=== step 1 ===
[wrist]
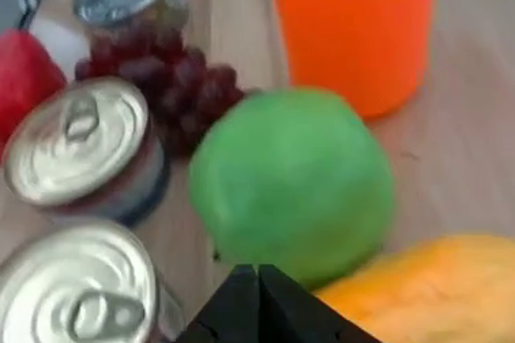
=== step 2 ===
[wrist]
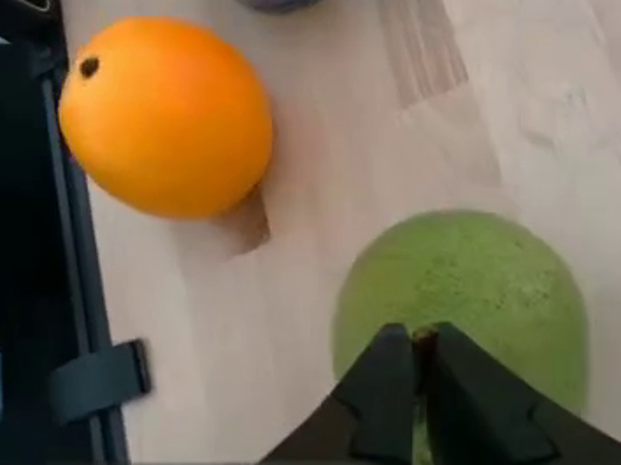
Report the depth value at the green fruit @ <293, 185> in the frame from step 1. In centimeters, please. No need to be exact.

The depth is 15 centimeters.

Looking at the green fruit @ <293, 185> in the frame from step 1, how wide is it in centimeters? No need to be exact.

Close to 7 centimeters.

